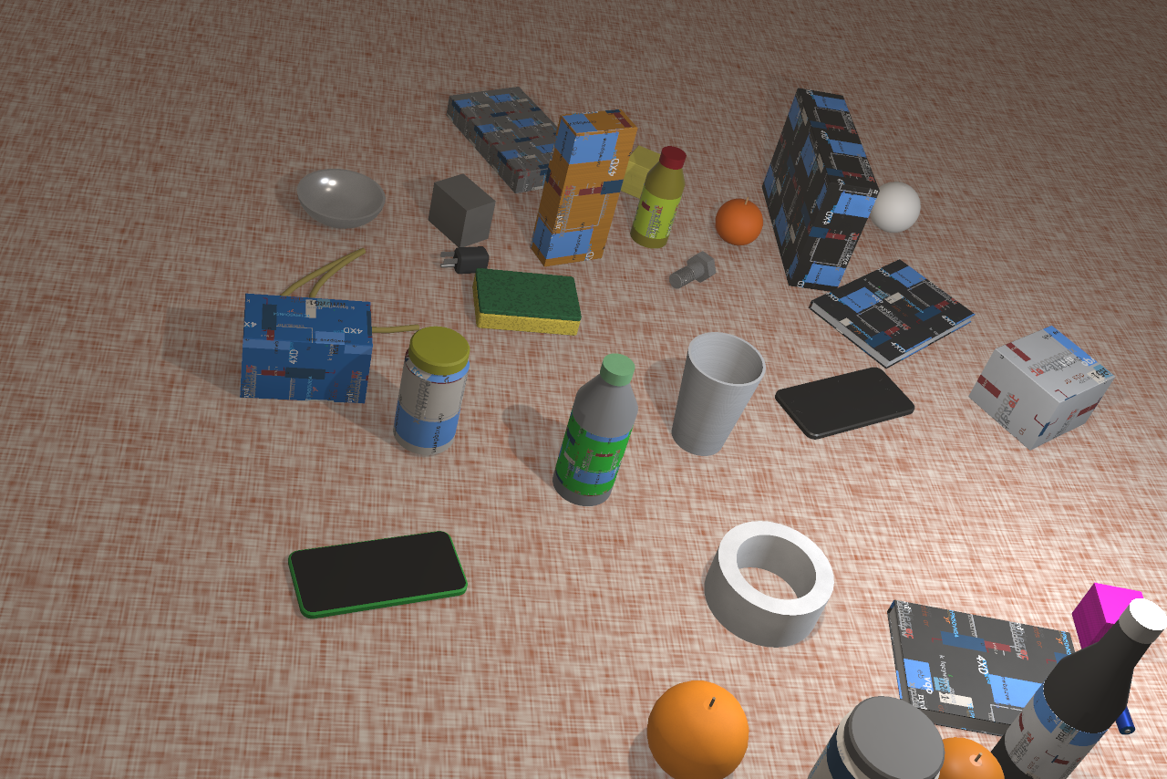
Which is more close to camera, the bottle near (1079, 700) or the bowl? bottle
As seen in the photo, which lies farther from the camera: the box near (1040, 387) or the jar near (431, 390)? box
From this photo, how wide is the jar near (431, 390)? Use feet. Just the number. 0.2
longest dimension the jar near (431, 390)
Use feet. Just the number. 0.4
